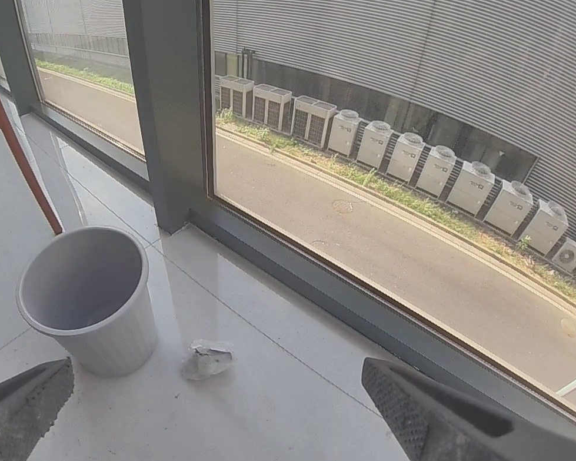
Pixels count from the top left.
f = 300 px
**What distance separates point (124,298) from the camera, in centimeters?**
roughly 58.2 centimeters

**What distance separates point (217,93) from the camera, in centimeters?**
roughly 64.3 centimeters

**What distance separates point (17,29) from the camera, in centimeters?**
roughly 96.1 centimeters

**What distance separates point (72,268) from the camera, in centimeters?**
roughly 48.2 centimeters

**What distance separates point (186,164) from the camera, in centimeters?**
roughly 71.3 centimeters

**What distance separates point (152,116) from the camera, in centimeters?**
roughly 56.0 centimeters

